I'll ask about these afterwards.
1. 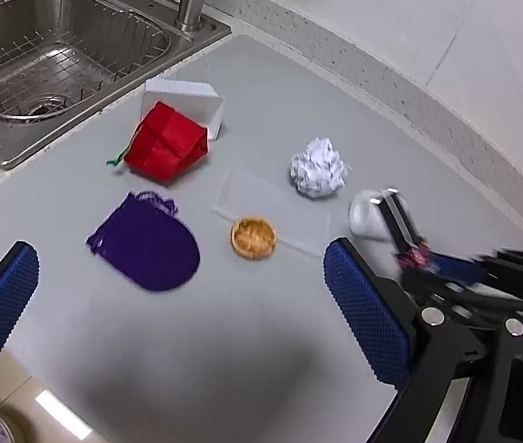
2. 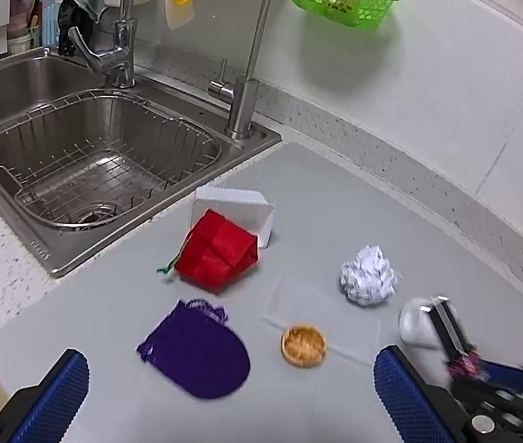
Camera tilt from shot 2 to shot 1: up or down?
Down.

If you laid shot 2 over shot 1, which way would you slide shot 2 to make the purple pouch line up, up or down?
Up.

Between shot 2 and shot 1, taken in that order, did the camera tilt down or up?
Down.

